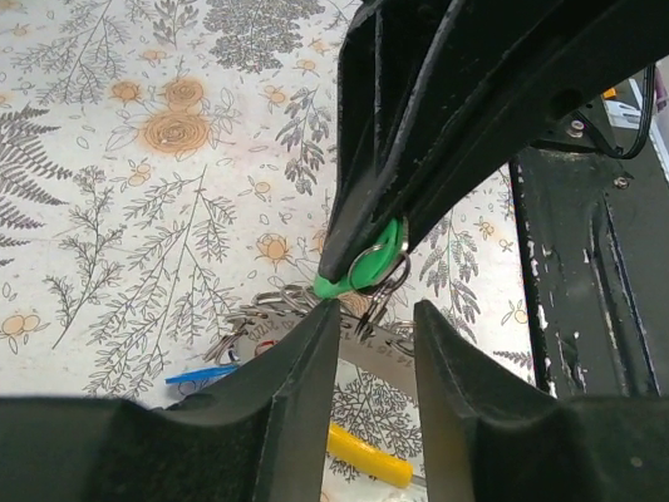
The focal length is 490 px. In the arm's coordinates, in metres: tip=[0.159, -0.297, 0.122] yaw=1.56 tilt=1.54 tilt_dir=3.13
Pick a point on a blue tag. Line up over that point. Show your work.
Blue tag: pixel (202, 375)
Going straight down, the gripper lands at: (373, 307)
Error right in the picture ≈ -0.070 m
Error up in the picture ≈ 0.018 m, after correcting for the viewing angle (in raw pixels, the point is below the landing spot)
Picture right, in the arm's axes = (cos(yaw), sin(yaw)) = (cos(1.56), sin(1.56)) = (0.011, 1.000)
Picture up, in the arm's axes = (-sin(yaw), cos(yaw)) = (-1.000, 0.011)
Move = error right × picture right + error up × picture up = -0.070 × (0.011, 1.000) + 0.018 × (-1.000, 0.011) = (-0.019, -0.070) m
Target = tip + move = (0.159, -0.297) + (-0.019, -0.070) = (0.140, -0.367) m
Distance to move = √((-0.019)² + (-0.070)²) = 0.073 m
Lined up before moving (within 0.02 m)? 0.073 ≥ 0.02, so no
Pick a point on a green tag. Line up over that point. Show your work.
Green tag: pixel (368, 267)
Going straight down, the gripper lands at: (373, 307)
Error right in the picture ≈ -0.003 m
Error up in the picture ≈ 0.002 m
Picture right, in the arm's axes = (cos(yaw), sin(yaw)) = (cos(1.56), sin(1.56)) = (0.011, 1.000)
Picture up, in the arm's axes = (-sin(yaw), cos(yaw)) = (-1.000, 0.011)
Move = error right × picture right + error up × picture up = -0.003 × (0.011, 1.000) + 0.002 × (-1.000, 0.011) = (-0.002, -0.003) m
Target = tip + move = (0.159, -0.297) + (-0.002, -0.003) = (0.157, -0.300) m
Distance to move = √((-0.002)² + (-0.003)²) = 0.004 m
Lined up before moving (within 0.02 m)? 0.004 < 0.02, so yes
